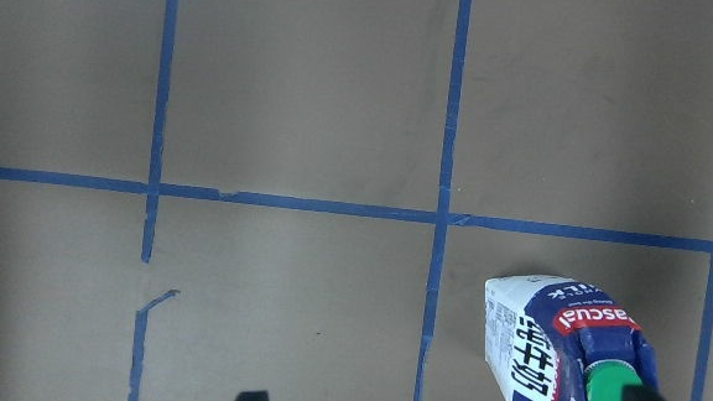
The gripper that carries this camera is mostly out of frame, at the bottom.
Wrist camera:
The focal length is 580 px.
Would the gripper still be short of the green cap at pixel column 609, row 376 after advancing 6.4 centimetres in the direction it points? yes
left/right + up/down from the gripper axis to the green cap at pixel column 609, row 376 Move the gripper 9.9 centimetres right and 5.6 centimetres down.
